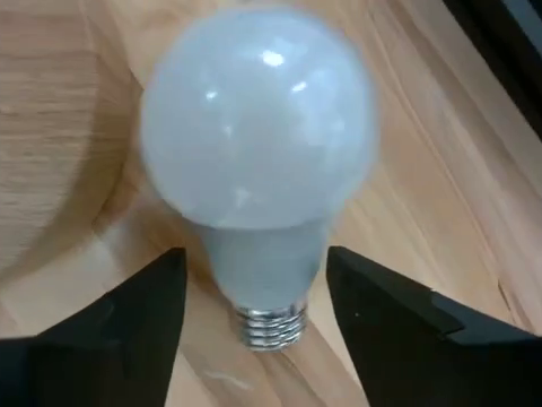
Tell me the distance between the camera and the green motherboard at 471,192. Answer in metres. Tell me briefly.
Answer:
The camera can't see the green motherboard from here.
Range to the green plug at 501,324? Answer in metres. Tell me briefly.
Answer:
I don't see a green plug.
